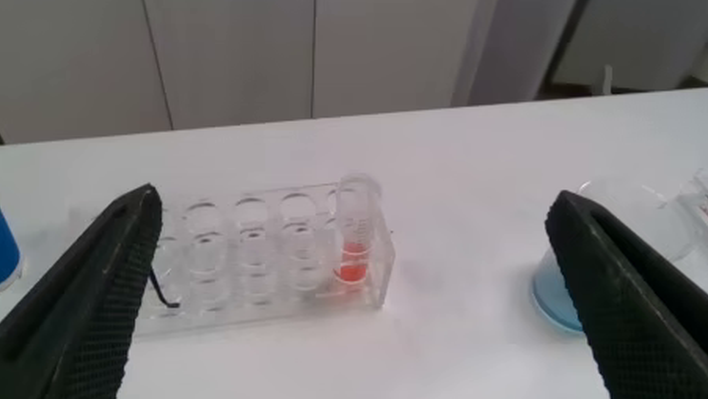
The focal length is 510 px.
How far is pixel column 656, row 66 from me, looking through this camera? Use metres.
1.774 metres

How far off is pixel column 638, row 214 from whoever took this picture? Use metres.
0.374 metres

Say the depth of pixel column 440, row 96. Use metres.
1.239 metres

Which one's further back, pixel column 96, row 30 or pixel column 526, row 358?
Pixel column 96, row 30

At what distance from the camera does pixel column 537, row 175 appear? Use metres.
0.539 metres

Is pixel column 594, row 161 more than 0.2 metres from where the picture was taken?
Yes

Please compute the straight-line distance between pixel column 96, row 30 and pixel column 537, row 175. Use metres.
1.024 metres

